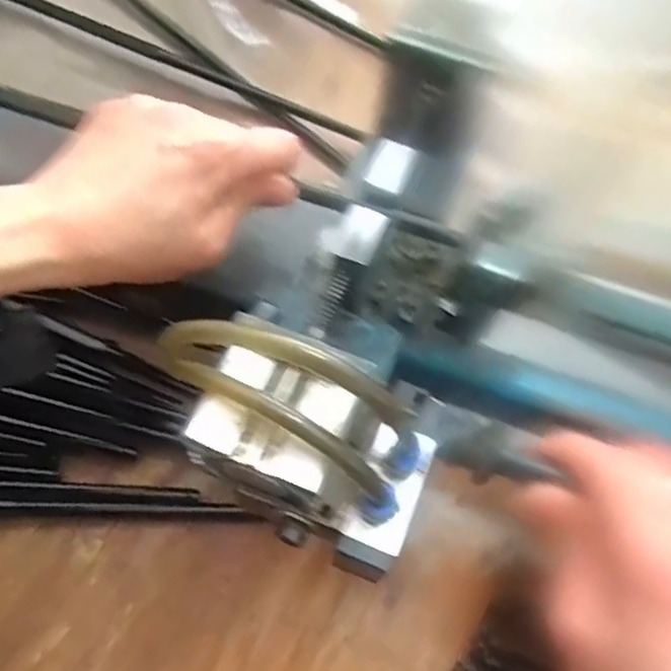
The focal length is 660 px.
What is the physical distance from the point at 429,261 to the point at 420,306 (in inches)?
1.06

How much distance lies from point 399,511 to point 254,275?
140 mm

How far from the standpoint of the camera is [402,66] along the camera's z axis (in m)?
0.342

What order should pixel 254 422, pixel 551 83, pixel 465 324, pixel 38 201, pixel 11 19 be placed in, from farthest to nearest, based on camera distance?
pixel 551 83, pixel 11 19, pixel 465 324, pixel 38 201, pixel 254 422

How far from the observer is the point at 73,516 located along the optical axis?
0.356 m

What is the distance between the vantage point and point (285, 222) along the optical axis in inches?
12.94

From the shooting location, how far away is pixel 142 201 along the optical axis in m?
0.265

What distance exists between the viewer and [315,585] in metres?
0.361

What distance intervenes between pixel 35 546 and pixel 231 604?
4.23 inches

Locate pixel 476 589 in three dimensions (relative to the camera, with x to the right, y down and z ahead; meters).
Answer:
(0.078, 0.140, 0.364)

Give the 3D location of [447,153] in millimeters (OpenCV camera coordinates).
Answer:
(63, -103, 373)

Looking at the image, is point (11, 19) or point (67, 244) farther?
point (11, 19)

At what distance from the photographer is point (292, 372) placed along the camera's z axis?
24.3cm

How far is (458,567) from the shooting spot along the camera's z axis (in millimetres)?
369

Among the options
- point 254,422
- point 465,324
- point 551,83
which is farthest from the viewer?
point 551,83

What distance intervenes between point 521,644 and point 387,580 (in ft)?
0.250

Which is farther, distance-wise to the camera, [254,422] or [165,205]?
[165,205]

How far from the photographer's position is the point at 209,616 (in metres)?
0.356

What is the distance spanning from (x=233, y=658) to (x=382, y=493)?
16.7 cm

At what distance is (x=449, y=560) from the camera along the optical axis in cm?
37.0

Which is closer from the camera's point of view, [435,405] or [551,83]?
[435,405]

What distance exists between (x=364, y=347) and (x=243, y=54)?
0.367 meters

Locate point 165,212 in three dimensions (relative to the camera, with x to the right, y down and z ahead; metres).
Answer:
(-0.070, -0.050, 0.271)
